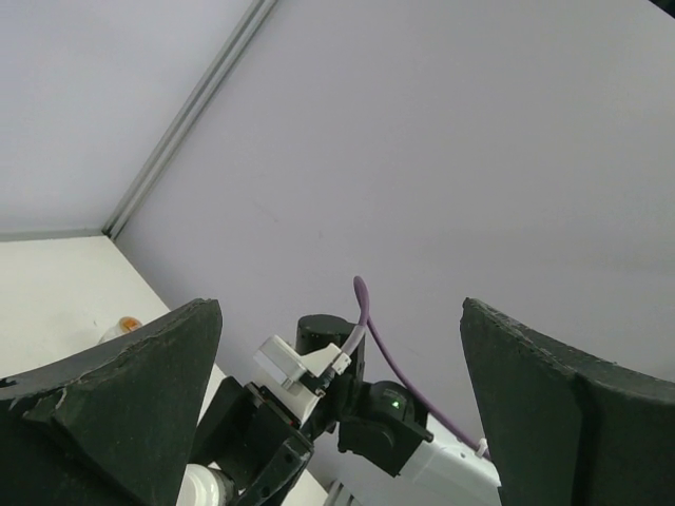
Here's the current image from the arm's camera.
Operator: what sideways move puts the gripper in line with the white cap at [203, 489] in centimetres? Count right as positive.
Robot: -9.9
